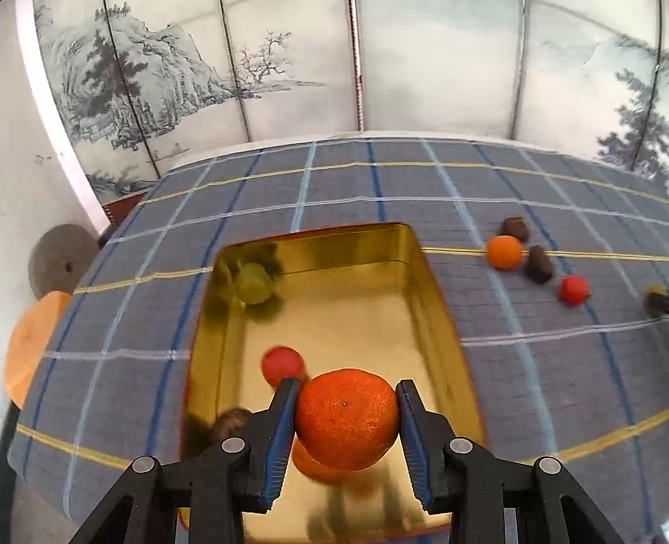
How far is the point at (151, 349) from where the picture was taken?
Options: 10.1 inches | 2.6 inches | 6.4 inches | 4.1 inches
10.1 inches
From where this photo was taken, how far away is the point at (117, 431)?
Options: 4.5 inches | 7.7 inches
7.7 inches
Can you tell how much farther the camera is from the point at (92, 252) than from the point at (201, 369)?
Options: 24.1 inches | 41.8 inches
41.8 inches
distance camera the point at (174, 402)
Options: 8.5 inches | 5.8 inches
8.5 inches
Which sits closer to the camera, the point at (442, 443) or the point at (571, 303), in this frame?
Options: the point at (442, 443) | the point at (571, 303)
the point at (442, 443)
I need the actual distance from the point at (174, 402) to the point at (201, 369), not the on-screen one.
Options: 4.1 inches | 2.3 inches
2.3 inches
